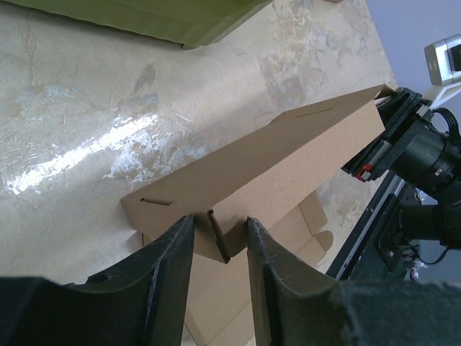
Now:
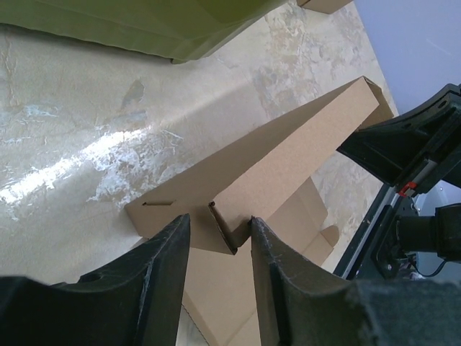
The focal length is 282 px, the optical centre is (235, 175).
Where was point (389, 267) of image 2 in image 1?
[391, 253]
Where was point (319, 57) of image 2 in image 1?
[326, 46]
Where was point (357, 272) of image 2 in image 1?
[360, 257]
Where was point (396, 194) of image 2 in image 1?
[400, 183]
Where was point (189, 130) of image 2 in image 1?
[198, 114]
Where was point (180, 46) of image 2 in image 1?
[191, 31]
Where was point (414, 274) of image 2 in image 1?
[416, 262]
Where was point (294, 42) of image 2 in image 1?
[301, 31]
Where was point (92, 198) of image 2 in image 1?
[107, 175]
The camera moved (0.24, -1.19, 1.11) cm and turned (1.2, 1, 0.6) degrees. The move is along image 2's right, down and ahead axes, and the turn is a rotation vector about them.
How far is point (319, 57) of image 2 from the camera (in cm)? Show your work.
Match in image 1: (326, 46)
Lens distortion: small
Without the rotation = (326, 46) rotated by (-1.2, -1, -0.6) degrees = (318, 53)
Shift in y = 53 - 57 = -4 px, too small to triangulate
Depth by eye ≈ 45.8 cm
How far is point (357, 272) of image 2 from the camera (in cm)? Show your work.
Match in image 1: (360, 257)
Lens distortion: small
Without the rotation = (360, 257) rotated by (-1.2, -1, -0.6) degrees = (356, 262)
Shift in y = 262 - 272 = -10 px
Pixels from centre = 262 - 175 = 87 px
Depth = (focal length × move down - pixels from centre × move ahead) / shift = (282 × (-1.19) - 87 × 1.11) / (-10) = (-335.58 - 96.57) / (-10) = -432.15 / (-10) = 43.2 cm
